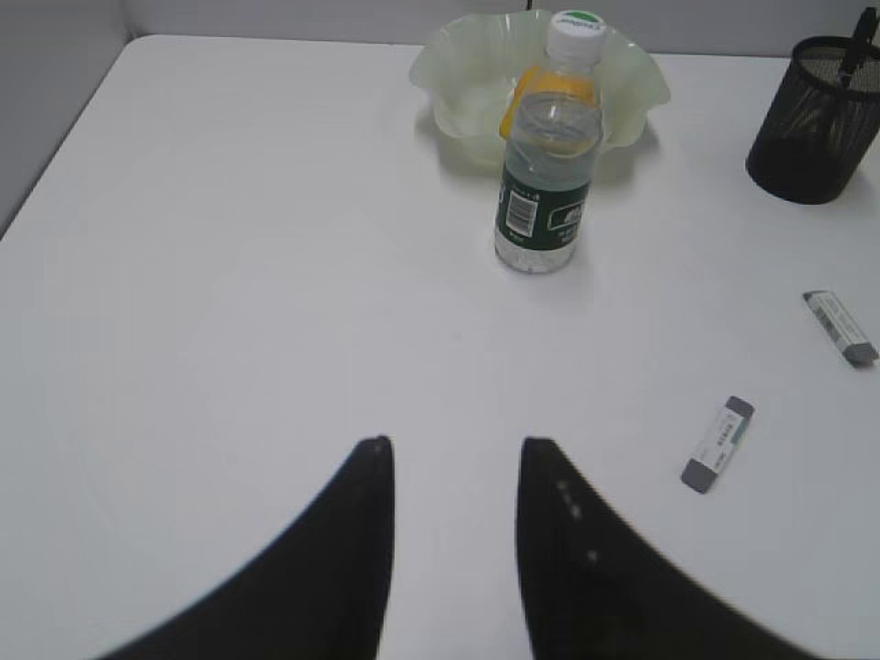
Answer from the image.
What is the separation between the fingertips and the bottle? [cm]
31.7cm.
